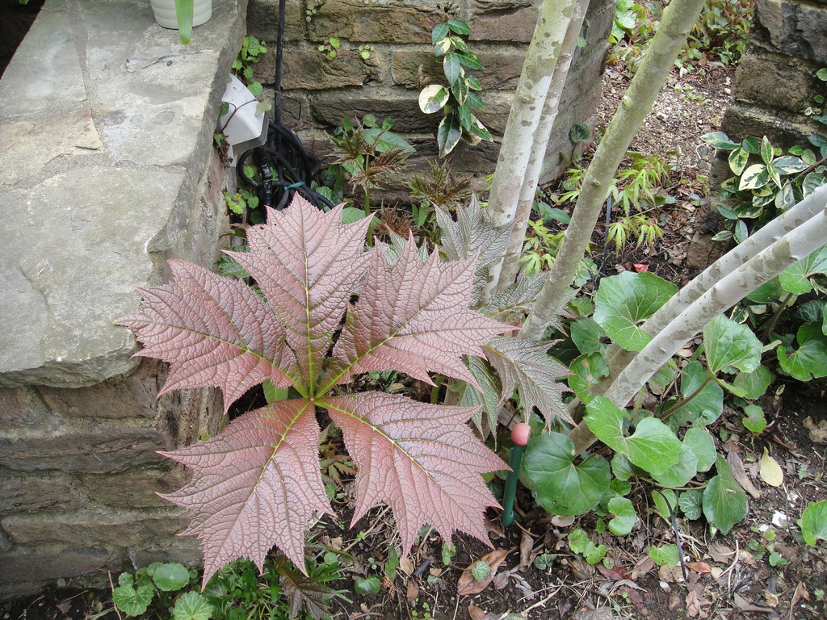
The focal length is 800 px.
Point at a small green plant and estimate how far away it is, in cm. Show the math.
Position in the image: (455, 89)
Endpoints: (452, 19), (454, 148)
Span in the image = sqrt((454 - 452)^2 + (148 - 19)^2) = 129 px
True span: about 24.2 cm
Distance = focal length * true span / span in the image = 800 * 24.2 / 129 = 150.1 cm
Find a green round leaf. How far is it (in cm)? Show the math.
Position in the image: (640, 442)
Endpoints: (585, 409), (677, 461)
Span in the image = sqrt((677 - 585)^2 + (461 - 409)^2) = 106 px
True span: about 14.7 cm
Distance = focal length * true span / span in the image = 800 * 14.7 / 106 = 110.9 cm
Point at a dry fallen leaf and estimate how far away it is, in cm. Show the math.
Position in the image: (480, 585)
Endpoints: (458, 593), (510, 549)
Span in the image = sqrt((510 - 458)^2 + (593 - 549)^2) = 68 px
True span: about 10.5 cm
Distance = focal length * true span / span in the image = 800 * 10.5 / 68 = 123.5 cm
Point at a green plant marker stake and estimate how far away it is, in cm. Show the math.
Position in the image: (514, 472)
Endpoints: (505, 526), (522, 422)
Span in the image = sqrt((522 - 505)^2 + (526 - 422)^2) = 105 px
True span: about 15.4 cm
Distance = focal length * true span / span in the image = 800 * 15.4 / 105 = 117.3 cm
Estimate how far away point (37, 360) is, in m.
0.905
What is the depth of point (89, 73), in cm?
124.8
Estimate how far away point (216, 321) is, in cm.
91.4
